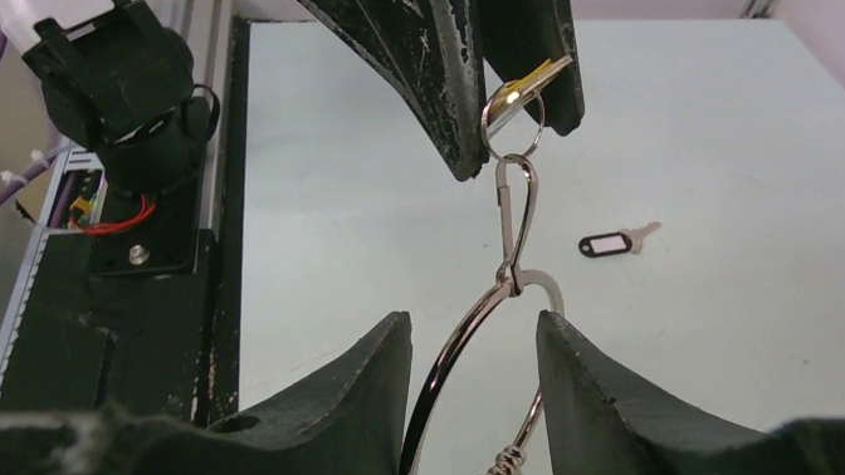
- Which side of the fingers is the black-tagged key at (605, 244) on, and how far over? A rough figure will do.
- 11cm to the right.
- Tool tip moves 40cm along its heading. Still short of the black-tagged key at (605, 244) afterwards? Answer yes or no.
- No.
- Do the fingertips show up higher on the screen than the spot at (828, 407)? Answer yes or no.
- Yes.
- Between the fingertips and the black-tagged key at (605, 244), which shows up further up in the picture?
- The black-tagged key at (605, 244).
